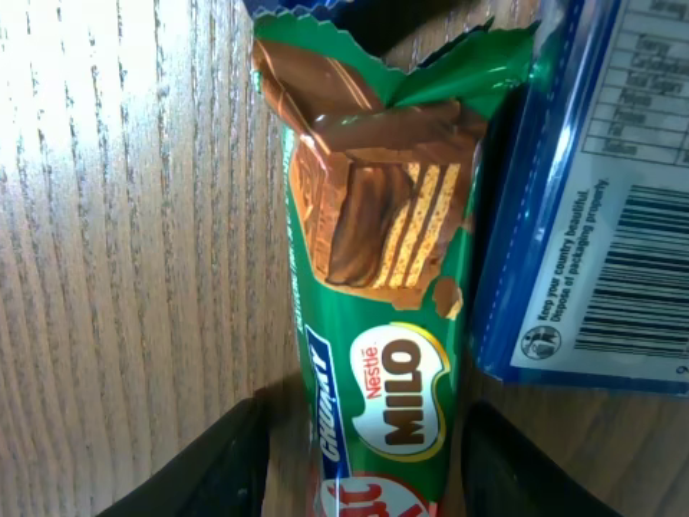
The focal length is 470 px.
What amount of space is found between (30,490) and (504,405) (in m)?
0.106

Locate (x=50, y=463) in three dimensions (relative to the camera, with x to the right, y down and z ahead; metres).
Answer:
(-0.063, 0.044, 0.102)

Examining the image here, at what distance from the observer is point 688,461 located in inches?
4.21

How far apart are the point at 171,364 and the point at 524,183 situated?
0.073 metres

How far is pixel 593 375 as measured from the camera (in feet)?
0.229

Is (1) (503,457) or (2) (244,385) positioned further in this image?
(2) (244,385)

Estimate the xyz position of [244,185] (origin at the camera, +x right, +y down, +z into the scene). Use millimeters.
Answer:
(-17, -12, 79)

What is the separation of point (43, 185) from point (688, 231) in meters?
0.098

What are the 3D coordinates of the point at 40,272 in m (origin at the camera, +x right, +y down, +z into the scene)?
(-0.054, 0.002, 0.085)

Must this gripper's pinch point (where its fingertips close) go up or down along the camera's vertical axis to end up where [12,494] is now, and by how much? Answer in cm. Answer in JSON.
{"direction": "down", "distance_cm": 1.9}

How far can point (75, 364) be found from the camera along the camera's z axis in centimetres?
9.2

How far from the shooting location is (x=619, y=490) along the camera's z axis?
110mm

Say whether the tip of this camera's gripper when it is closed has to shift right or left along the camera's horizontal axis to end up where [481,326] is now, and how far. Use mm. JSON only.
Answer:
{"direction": "right", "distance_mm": 18}

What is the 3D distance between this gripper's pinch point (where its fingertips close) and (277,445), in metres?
0.019

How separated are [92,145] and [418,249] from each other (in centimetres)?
5.5

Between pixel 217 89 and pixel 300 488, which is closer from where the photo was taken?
pixel 217 89

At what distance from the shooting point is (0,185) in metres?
0.078

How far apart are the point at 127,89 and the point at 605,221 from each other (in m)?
0.073

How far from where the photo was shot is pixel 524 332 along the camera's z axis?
67 mm

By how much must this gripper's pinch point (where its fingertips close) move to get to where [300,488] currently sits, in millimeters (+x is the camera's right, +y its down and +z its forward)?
(-12, 19, 11)

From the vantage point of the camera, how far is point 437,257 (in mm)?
63

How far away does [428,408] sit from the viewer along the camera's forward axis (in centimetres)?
7.2

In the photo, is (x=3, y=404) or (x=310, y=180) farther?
(x=3, y=404)

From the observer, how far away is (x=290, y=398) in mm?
97
